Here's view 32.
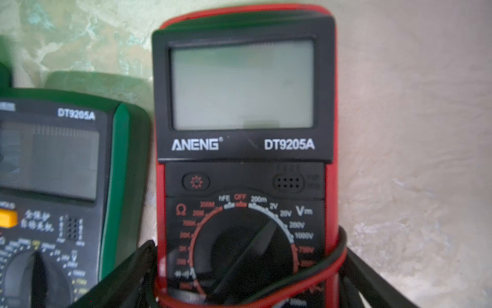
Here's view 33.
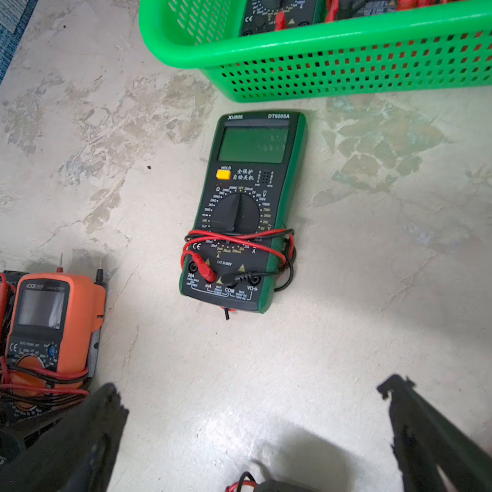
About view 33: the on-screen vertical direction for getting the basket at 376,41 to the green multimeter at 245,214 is down
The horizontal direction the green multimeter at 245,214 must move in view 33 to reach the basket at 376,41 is right.
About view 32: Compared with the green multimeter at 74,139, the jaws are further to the right in the image.
